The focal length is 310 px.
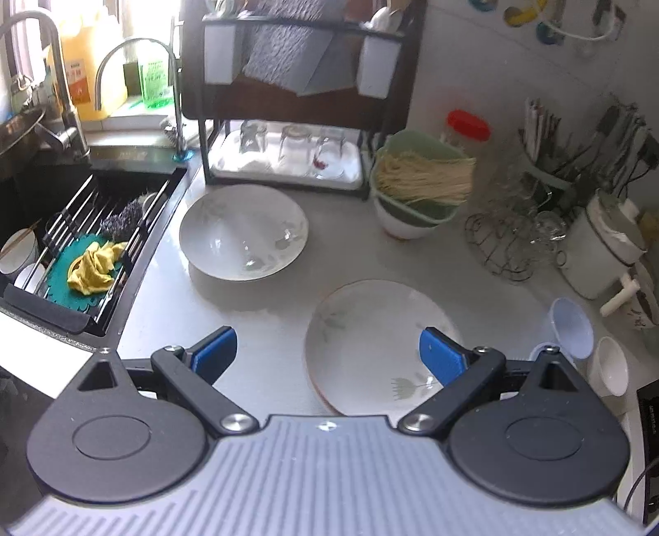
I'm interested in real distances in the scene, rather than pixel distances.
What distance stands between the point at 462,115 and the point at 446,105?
42 mm

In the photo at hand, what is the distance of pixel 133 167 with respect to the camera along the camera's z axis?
0.527m

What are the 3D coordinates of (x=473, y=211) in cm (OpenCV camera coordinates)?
(28.6, -9.5, 56.4)

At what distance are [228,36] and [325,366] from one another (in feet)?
1.459

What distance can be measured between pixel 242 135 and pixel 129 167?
263mm

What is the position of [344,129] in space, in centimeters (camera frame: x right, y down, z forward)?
(2.7, -22.4, 50.1)

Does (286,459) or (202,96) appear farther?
(202,96)

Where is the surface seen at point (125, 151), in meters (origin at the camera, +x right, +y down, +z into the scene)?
(-0.457, -0.241, 0.554)

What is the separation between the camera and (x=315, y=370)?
332 mm

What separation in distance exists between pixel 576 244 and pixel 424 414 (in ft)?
2.154

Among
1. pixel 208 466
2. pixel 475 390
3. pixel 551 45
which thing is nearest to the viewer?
pixel 208 466

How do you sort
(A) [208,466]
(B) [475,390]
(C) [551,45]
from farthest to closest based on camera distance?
(C) [551,45]
(B) [475,390]
(A) [208,466]

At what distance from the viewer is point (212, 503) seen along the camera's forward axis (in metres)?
0.035

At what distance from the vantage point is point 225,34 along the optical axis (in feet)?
1.044

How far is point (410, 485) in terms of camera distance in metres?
0.041

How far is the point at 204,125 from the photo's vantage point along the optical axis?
0.423 metres

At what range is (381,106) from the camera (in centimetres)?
44.0

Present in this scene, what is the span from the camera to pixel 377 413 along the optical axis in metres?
0.320

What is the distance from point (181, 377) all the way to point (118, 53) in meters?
0.847

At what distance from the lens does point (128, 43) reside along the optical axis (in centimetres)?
31.3

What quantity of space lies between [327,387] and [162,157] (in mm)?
543

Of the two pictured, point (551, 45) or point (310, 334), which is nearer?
point (310, 334)

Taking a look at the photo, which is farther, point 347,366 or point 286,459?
point 347,366
